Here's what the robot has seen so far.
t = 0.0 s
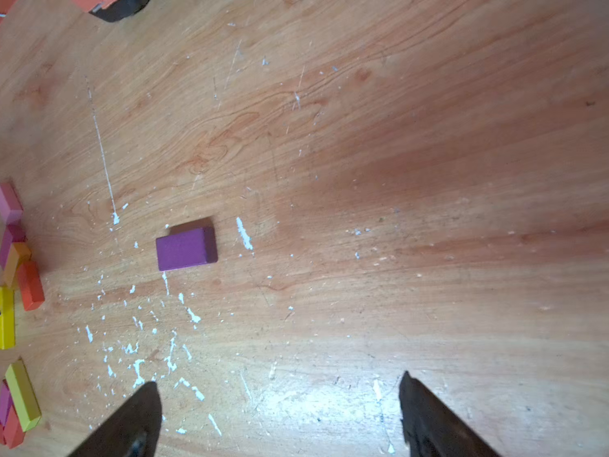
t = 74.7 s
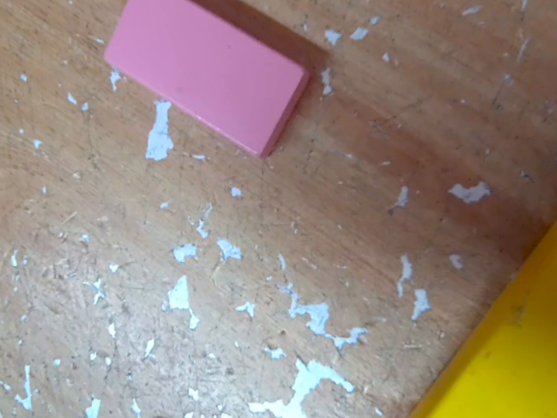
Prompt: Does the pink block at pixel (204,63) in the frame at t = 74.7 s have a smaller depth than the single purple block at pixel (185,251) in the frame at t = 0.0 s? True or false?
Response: True.

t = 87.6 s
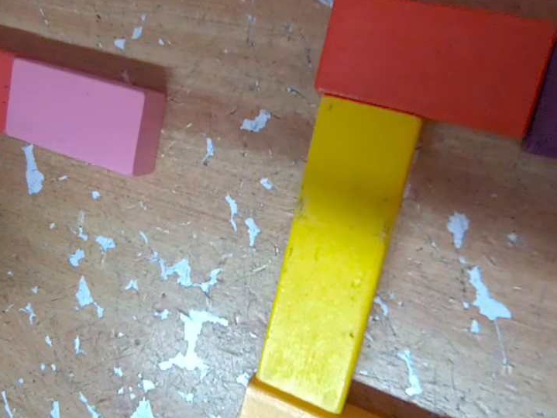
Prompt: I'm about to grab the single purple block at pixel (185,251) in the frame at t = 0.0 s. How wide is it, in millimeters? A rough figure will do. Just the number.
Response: 28

